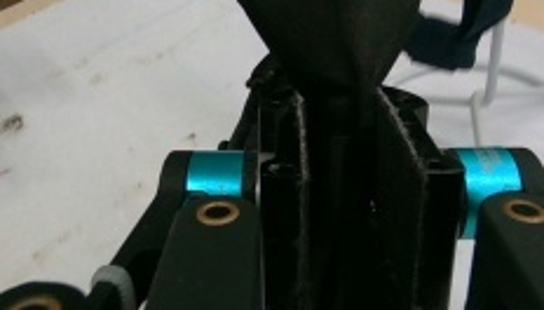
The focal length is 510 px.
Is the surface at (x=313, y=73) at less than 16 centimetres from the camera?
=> yes
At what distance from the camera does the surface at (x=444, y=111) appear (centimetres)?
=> I'd say 33.1 centimetres.
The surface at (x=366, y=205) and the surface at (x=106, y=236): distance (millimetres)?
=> About 246 millimetres apart.
